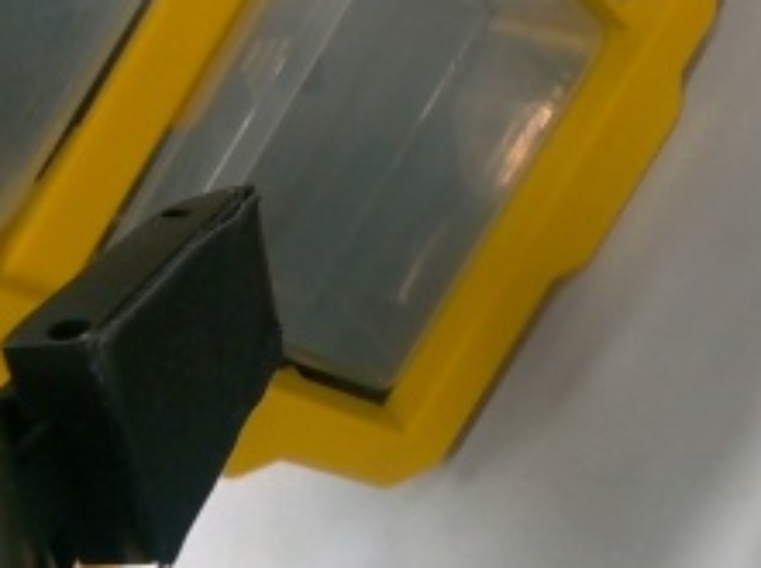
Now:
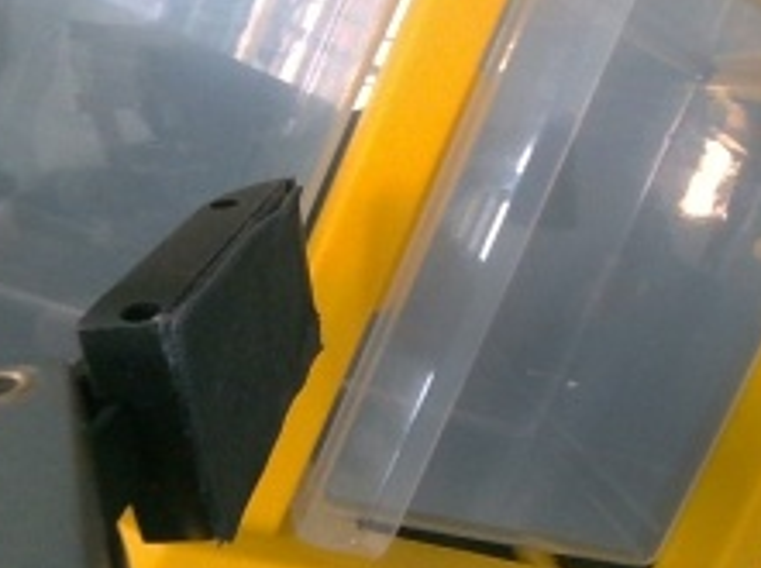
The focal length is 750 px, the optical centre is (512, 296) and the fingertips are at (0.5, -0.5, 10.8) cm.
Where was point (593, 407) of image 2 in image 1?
[343, 255]
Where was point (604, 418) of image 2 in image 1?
[352, 264]
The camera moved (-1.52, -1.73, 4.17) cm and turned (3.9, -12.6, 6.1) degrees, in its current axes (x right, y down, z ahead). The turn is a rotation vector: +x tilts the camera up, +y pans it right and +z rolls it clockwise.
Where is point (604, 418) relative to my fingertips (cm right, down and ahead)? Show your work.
Same point in image 1: (352, 264)
Lens distortion: small
Corrected for the turn = (352, 264) rotated by (-3.9, 12.6, -6.1) degrees = (519, 323)
Disparity in y = 323 − 418 = -95 px
Pixels from centre = 323 − 296 = 27 px
Depth = (focal length × move down − pixels from centre × move ahead) ÷ disparity = (750 × (-1.73) − 27 × 4.17) ÷ (-95) = (-1297.5 − 112.59) ÷ (-95) = -1410.09 ÷ (-95) = 14.8 cm
Right of the camera = (x − centre x) × depth ÷ focal length = (604 − 512) × 14.8 ÷ 750 = 1.8 cm
Down from the camera = (y − centre y) × depth ÷ focal length = (418 − 296) × 14.8 ÷ 750 = 2.4 cm
From the fingertips = (right, down, depth) − fingertips = (1.8, 2.4, 14.8) − (0.5, -0.5, 10.8) = (1.3, 2.9, 4.0) cm
Between the fingers? no
